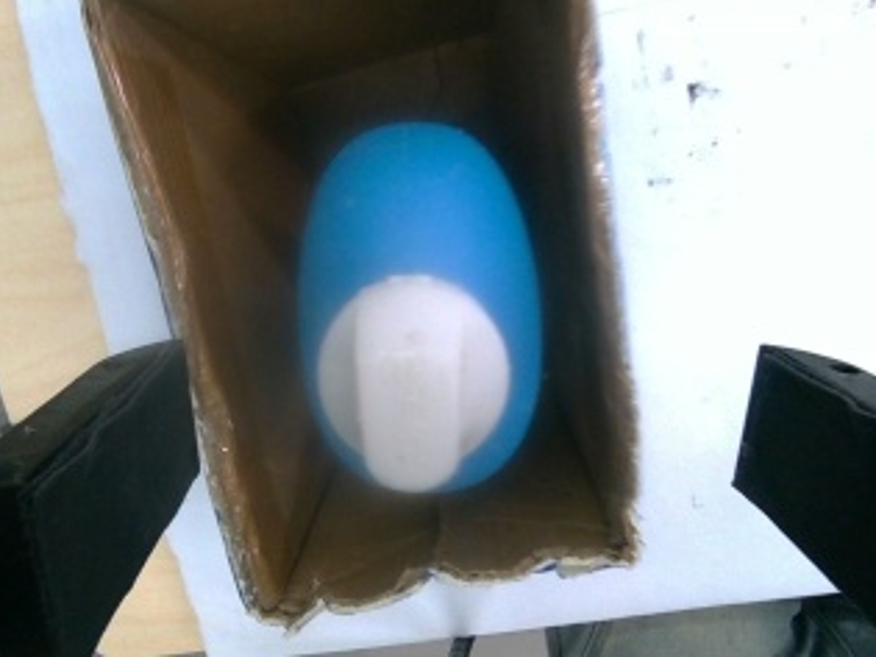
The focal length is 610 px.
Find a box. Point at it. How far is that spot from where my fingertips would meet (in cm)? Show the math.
Where the fingertips would meet: at (455, 363), depth ~ 11.4 cm
Box: at (248, 76), depth ~ 21.2 cm
Forward = object depth - fingertip depth = 21.2 - 11.4 = 9.8 cm
Right of the fingertips ~ -6.4 cm
Down from the fingertips ~ -9.5 cm
Straight-line distance = sqrt(forward**2 + right**2 + down**2) = sqrt(9.8**2 + (-6.4)**2 + (-9.5)**2) = 15.1 cm
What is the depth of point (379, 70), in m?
0.272
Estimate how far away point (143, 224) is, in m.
0.132
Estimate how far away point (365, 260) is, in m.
0.121
